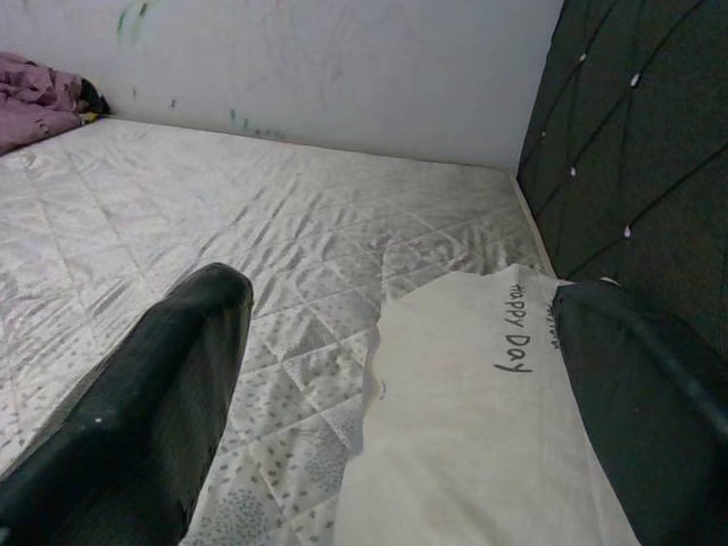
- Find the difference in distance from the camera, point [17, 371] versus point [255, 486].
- About 96 millimeters.
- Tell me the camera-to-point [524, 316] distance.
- About 492 millimeters.
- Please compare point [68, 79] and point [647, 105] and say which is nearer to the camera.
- Point [647, 105].
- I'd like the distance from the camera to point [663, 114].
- About 593 millimeters.
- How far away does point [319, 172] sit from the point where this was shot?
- About 1212 millimeters.
